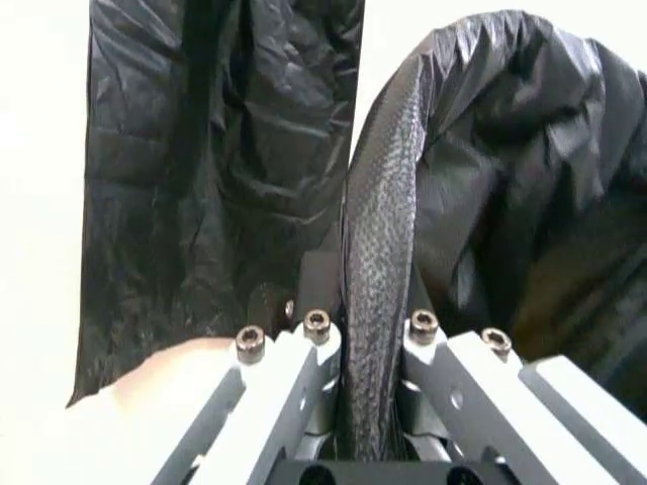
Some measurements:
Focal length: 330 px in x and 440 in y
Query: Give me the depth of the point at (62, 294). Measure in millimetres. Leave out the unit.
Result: 324
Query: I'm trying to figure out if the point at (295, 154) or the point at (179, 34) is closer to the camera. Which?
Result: point at (179, 34)
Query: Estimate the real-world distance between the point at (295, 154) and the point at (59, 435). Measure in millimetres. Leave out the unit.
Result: 337
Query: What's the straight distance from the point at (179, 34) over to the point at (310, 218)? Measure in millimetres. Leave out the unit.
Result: 199
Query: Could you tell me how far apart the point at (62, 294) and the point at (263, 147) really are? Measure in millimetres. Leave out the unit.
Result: 235
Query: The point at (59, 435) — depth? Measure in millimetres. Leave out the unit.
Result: 336
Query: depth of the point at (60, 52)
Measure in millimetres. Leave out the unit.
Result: 303
